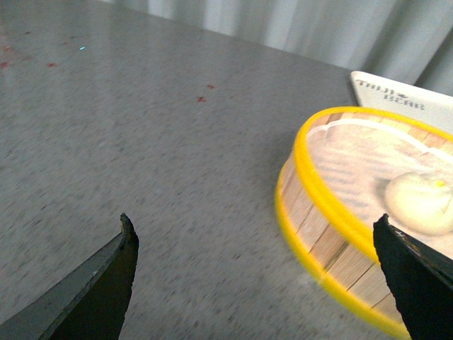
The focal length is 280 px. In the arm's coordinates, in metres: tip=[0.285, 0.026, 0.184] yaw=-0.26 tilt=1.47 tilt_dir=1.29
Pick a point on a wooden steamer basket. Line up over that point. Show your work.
Wooden steamer basket: at (328, 229)
Where the gripper would land: below the picture
Gap right in the picture ~ 0.072 m
Gap up in the picture ~ 0.061 m
Picture right, in the arm's axes = (cos(yaw), sin(yaw)) = (cos(-0.26), sin(-0.26)) = (0.966, -0.257)
Picture up, in the arm's axes = (-sin(yaw), cos(yaw)) = (0.257, 0.966)
Move = gap right * picture right + gap up * picture up = 0.072 * (0.966, -0.257) + 0.061 * (0.257, 0.966) = (0.085, 0.040) m
Goal = tip + move = (0.285, 0.026) + (0.085, 0.040) = (0.370, 0.066) m
Length of the move = sqrt(0.085**2 + 0.040**2) = 0.094 m
Already lined up (within 0.02 m)? 0.094 >= 0.02, so no
